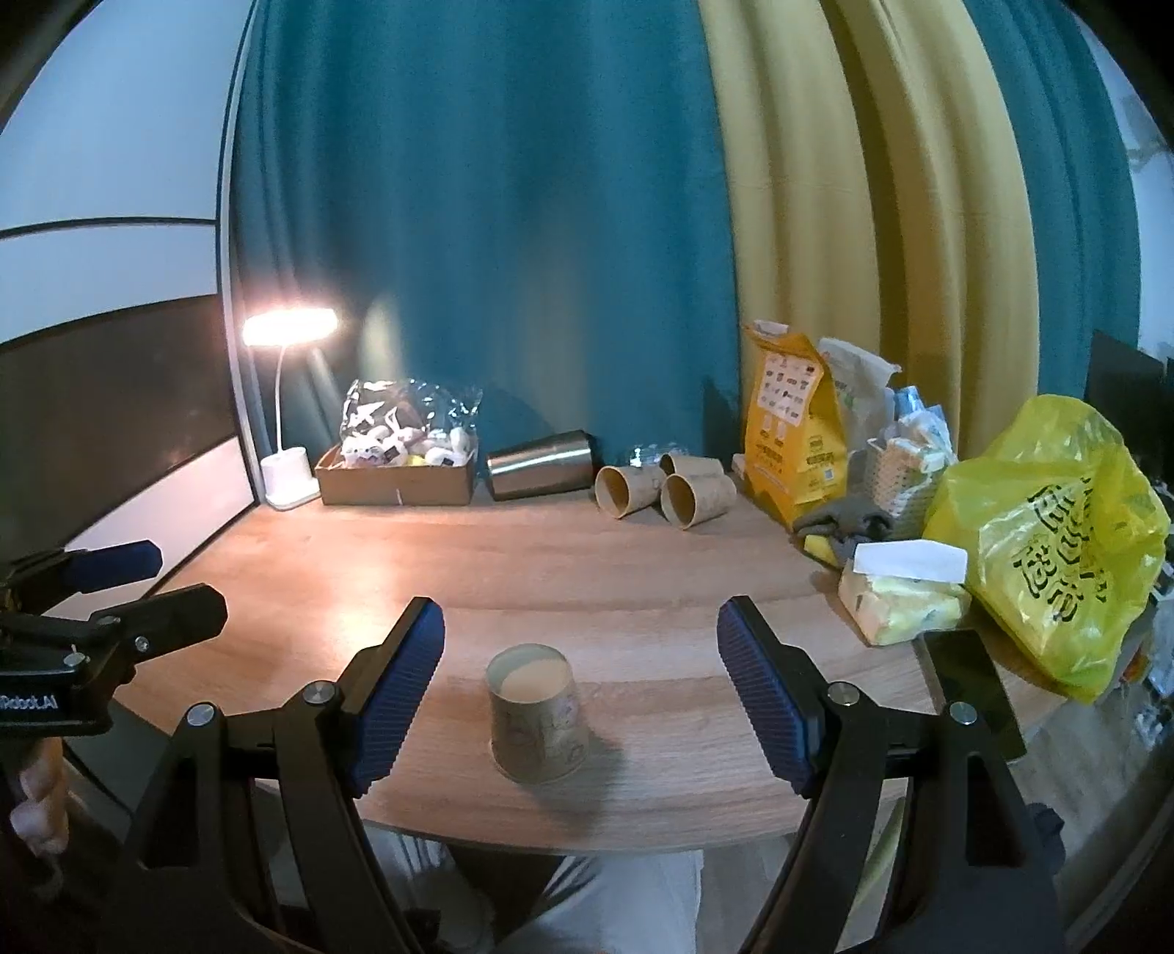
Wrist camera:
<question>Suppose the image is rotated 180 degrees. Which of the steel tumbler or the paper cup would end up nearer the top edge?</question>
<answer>the paper cup</answer>
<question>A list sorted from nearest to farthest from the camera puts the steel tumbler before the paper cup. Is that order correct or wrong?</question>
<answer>wrong</answer>
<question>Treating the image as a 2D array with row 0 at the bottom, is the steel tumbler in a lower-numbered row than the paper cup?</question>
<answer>no</answer>
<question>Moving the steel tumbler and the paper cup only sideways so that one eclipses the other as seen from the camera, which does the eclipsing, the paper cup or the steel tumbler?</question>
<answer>the paper cup</answer>
